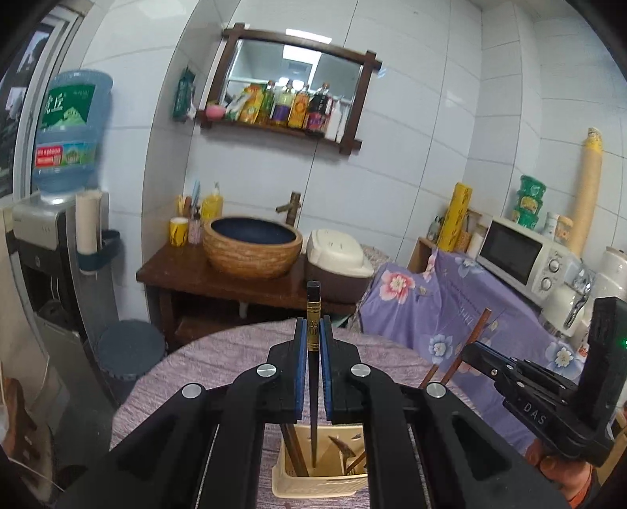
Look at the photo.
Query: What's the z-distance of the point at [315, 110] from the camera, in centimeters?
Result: Roughly 89.3 cm.
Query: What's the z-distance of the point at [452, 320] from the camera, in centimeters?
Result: Roughly 91.0 cm.
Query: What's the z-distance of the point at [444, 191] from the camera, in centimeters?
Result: Roughly 123.0 cm.
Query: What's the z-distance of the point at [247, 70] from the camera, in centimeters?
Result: Roughly 86.8 cm.
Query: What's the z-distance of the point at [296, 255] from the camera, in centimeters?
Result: Roughly 88.7 cm.
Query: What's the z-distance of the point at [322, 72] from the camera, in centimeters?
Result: Roughly 92.1 cm.
